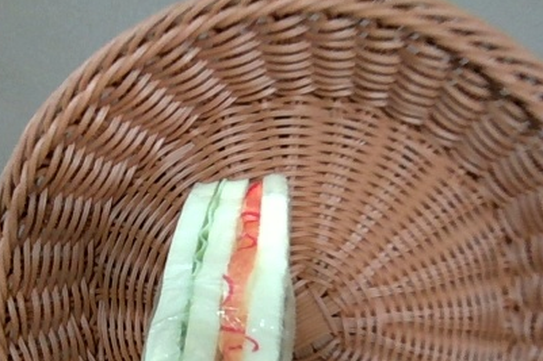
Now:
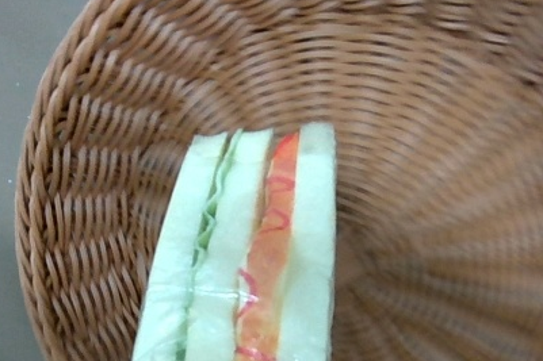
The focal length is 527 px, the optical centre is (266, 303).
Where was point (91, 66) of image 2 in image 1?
[81, 119]
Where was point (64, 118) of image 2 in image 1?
[46, 165]
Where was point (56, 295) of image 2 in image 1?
[14, 342]
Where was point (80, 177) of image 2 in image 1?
[52, 224]
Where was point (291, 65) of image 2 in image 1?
[269, 138]
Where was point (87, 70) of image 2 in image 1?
[77, 122]
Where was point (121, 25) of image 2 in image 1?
[117, 84]
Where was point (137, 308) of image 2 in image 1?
[94, 356]
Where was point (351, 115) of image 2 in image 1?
[323, 188]
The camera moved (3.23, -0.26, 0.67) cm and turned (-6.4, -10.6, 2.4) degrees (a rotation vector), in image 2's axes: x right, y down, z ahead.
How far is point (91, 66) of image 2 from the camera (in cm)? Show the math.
Same point in image 1: (81, 119)
Lens distortion: small
Without the rotation = (81, 119) rotated by (6.4, 10.6, -2.4) degrees = (171, 67)
Shift in x = 171 − 91 = 80 px
Pixels from centre = 171 − 266 = -95 px
Depth = (focal length × move right − pixels from centre × move ahead) ÷ shift = (527 × 3.23 − (-95) × 0.67) ÷ 80 = (1702.21 − (-63.65)) ÷ 80 = 1765.86 ÷ 80 = 22.1 cm
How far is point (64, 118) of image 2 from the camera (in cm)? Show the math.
Same point in image 1: (46, 165)
Lens distortion: small
Without the rotation = (46, 165) rotated by (6.4, 10.6, -2.4) degrees = (142, 117)
Shift in x = 142 − 64 = 78 px
Pixels from centre = 142 − 266 = -124 px
Depth = (focal length × move right − pixels from centre × move ahead) ÷ shift = (527 × 3.23 − (-124) × 0.67) ÷ 78 = (1702.21 − (-83.08)) ÷ 78 = 1785.29 ÷ 78 = 22.9 cm
